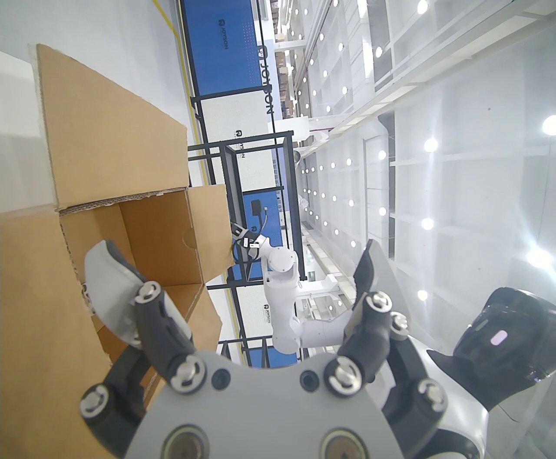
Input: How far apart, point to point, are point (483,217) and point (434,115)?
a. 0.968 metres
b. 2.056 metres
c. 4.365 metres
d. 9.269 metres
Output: b. 2.056 metres
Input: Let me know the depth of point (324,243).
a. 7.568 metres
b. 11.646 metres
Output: a. 7.568 metres
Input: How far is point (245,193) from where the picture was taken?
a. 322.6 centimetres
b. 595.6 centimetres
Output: a. 322.6 centimetres
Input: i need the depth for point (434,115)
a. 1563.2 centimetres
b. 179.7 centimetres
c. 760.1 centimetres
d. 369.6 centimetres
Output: d. 369.6 centimetres
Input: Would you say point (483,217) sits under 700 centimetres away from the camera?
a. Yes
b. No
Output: a. Yes
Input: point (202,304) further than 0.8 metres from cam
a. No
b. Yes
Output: a. No
